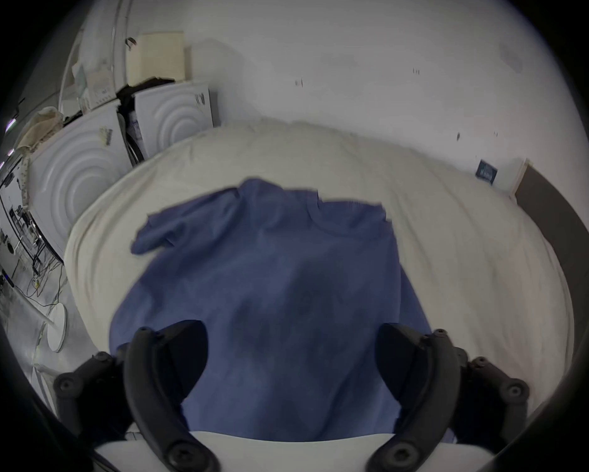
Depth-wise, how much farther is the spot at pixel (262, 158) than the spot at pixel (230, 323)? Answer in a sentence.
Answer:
The depth gap between the spot at pixel (230, 323) and the farther spot at pixel (262, 158) is 28.8cm.
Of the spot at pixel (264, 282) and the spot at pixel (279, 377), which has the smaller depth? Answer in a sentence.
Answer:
Measured from the camera, the closer of the spot at pixel (264, 282) and the spot at pixel (279, 377) is the spot at pixel (279, 377).
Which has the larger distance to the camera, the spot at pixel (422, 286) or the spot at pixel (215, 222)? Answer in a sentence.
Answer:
As for the spot at pixel (422, 286) and the spot at pixel (215, 222), the farther away is the spot at pixel (215, 222).
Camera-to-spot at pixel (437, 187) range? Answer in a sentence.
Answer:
Seen from the camera, the spot at pixel (437, 187) lies at a depth of 40.5cm.
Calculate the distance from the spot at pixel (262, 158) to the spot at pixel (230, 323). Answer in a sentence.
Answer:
The distance of the spot at pixel (262, 158) from the spot at pixel (230, 323) is about 41.3cm.
